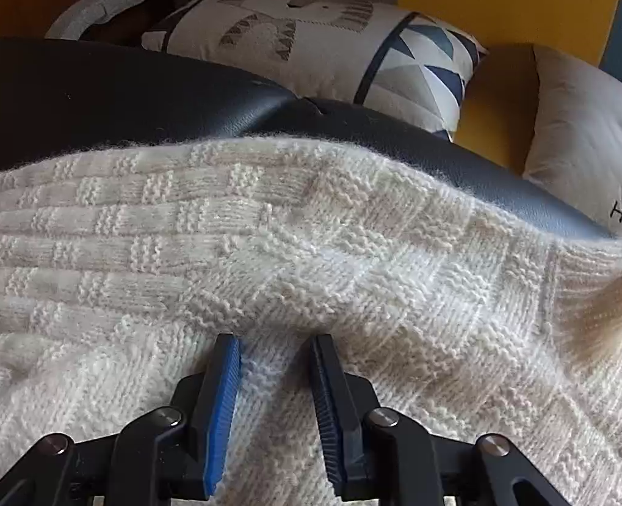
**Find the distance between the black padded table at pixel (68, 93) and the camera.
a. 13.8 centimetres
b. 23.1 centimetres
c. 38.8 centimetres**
b

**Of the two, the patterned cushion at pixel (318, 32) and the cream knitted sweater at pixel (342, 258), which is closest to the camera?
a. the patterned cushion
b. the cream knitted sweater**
b

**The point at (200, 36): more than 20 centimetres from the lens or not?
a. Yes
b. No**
a

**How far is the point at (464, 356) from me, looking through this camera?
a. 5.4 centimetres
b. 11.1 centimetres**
b

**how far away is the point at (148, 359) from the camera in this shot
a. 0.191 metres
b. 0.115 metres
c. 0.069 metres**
b

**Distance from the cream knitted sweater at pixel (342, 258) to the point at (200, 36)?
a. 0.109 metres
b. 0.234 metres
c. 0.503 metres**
c

